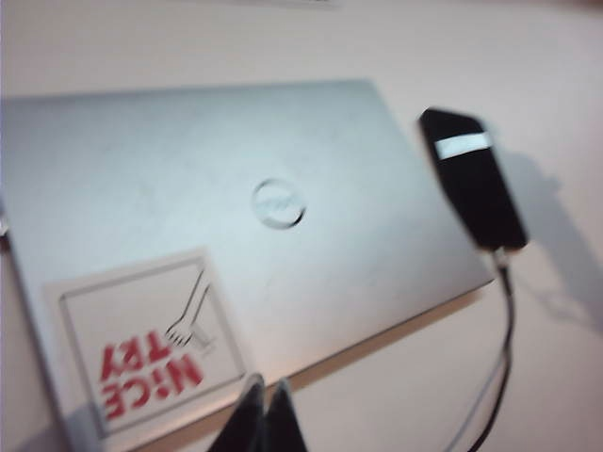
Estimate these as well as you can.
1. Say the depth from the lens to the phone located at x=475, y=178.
Depth: 43.2 cm.
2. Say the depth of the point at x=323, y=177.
Depth: 34.3 cm.
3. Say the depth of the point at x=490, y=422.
Depth: 31.7 cm.
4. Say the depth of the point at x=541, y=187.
Depth: 48.8 cm.
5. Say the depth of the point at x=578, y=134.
Depth: 58.5 cm.
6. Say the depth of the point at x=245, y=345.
Depth: 25.4 cm.
